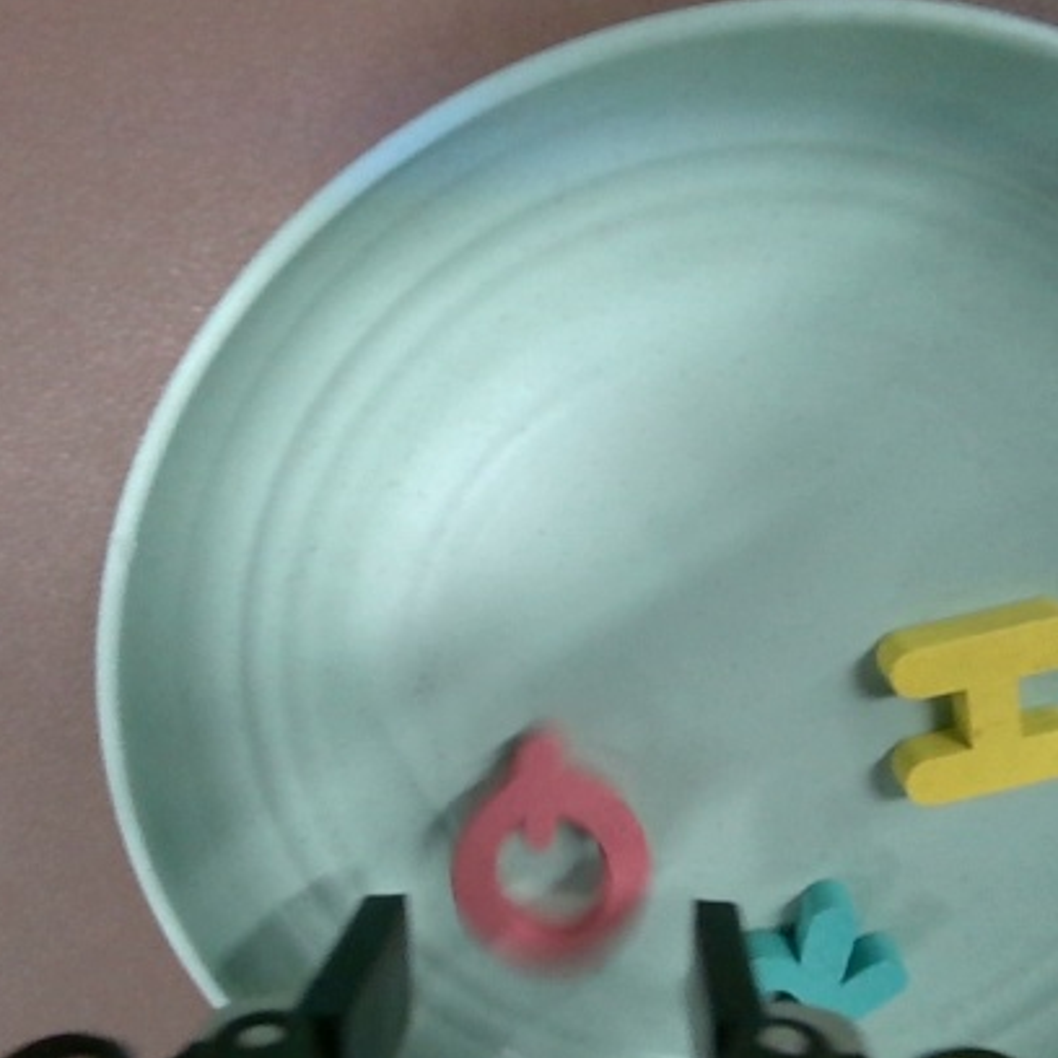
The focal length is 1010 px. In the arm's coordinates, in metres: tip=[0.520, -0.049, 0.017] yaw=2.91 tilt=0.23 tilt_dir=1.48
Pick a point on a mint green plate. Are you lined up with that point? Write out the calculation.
Mint green plate: at (755, 335)
Where the gripper would land: (551, 925)
Gap right in the picture ≈ 0.035 m
Gap up in the picture ≈ 0.102 m
Picture right, in the arm's axes = (cos(yaw), sin(yaw)) = (cos(2.91), sin(2.91)) = (-0.973, 0.230)
Picture up, in the arm's axes = (-sin(yaw), cos(yaw)) = (-0.230, -0.973)
Move = gap right × picture right + gap up × picture up = 0.035 × (-0.973, 0.230) + 0.102 × (-0.230, -0.973) = (-0.058, -0.091) m
Goal = tip + move = (0.520, -0.049) + (-0.058, -0.091) = (0.462, -0.140) m
Distance to move = √((-0.058)² + (-0.091)²) = 0.108 m
Lined up (within 0.02 m)? 0.108 ≥ 0.02, so no
